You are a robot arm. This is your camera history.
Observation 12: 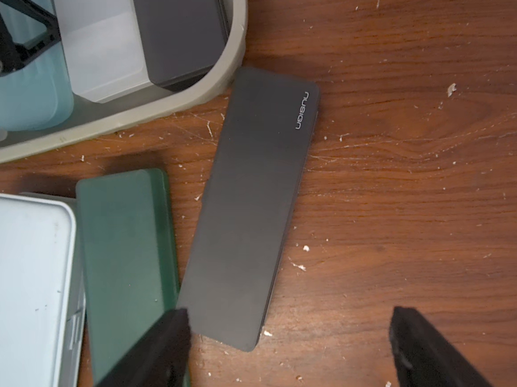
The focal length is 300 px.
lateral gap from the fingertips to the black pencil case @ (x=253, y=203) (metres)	left by 0.02
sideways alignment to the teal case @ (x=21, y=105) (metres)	left by 0.23
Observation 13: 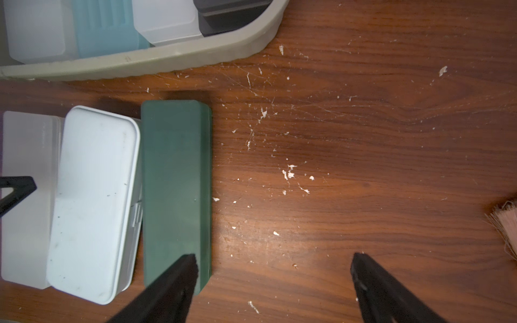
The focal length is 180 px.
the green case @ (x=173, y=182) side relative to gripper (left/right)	left
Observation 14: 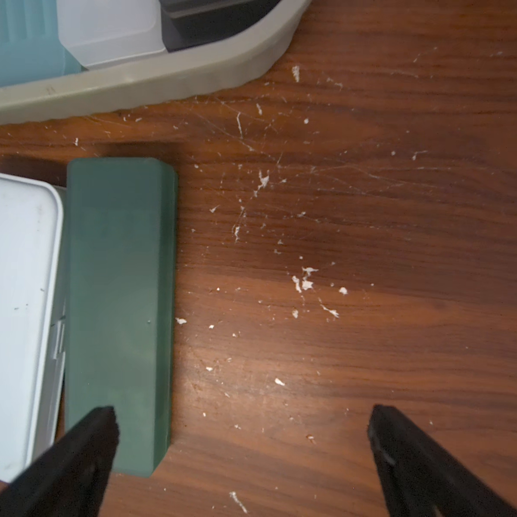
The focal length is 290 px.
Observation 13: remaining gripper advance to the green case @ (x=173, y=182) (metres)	0.10
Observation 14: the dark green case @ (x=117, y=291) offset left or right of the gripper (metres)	left by 0.07
